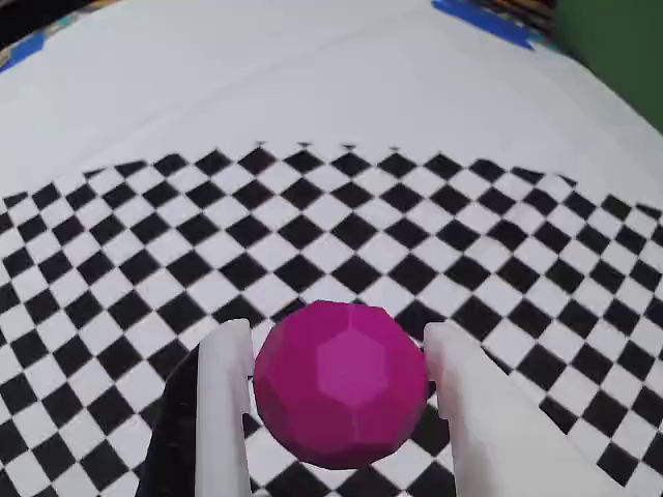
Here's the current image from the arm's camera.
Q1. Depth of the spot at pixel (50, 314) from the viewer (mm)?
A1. Approx. 250mm

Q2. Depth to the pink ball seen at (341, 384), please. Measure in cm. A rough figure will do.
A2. Approx. 11cm

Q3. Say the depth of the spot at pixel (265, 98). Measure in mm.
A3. Approx. 383mm

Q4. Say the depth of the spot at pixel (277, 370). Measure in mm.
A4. Approx. 115mm

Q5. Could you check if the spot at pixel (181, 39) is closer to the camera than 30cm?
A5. No

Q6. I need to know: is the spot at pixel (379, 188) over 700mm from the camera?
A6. No

